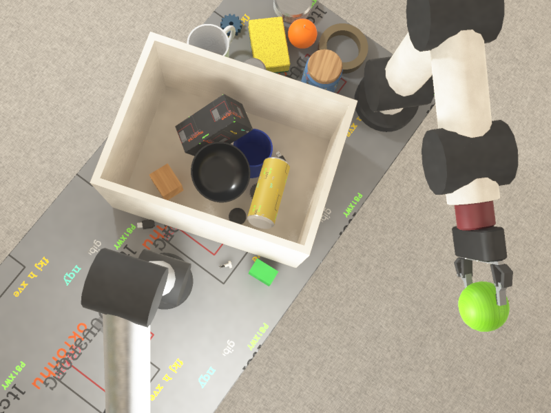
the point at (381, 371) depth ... 1.91 m
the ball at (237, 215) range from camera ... 1.28 m
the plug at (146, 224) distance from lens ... 1.29 m
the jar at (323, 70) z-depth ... 1.29 m
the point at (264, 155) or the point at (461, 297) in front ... the point at (461, 297)
